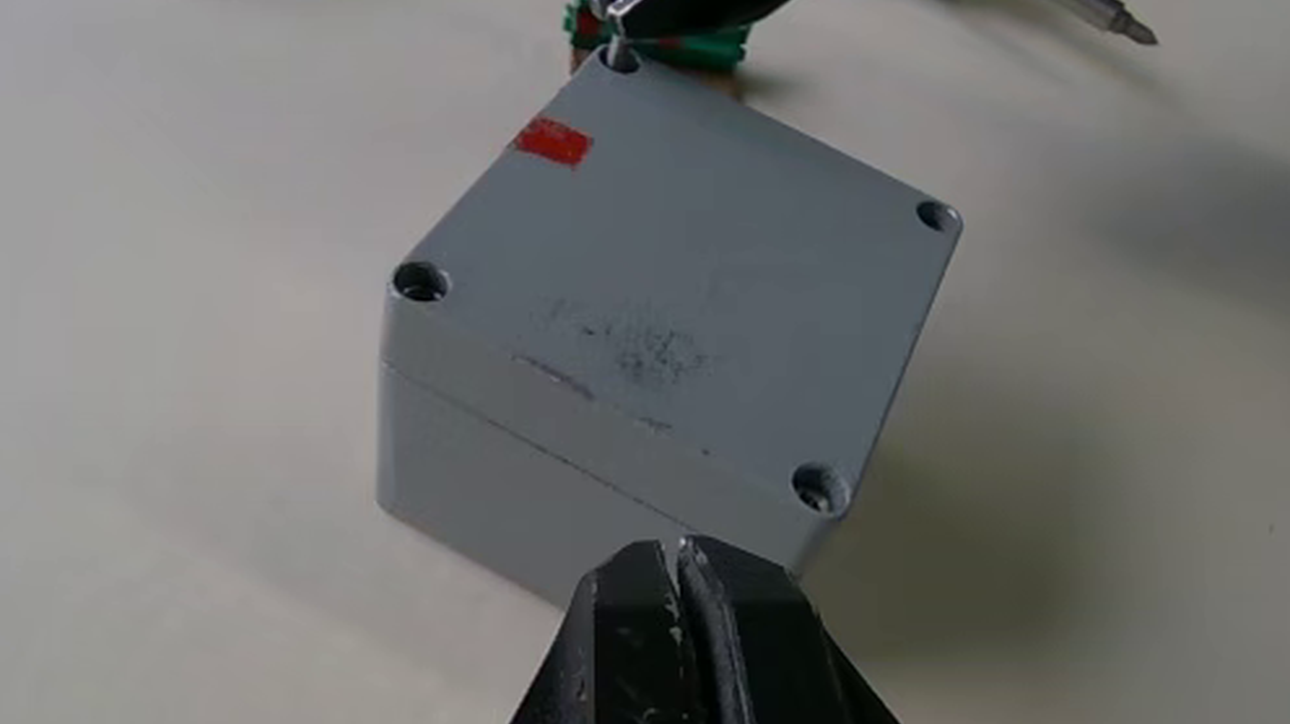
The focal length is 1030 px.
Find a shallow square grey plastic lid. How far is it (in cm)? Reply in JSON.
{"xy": [681, 255], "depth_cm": 15.8}
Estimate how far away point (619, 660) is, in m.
0.07
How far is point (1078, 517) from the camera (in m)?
0.22
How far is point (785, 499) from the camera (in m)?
0.14
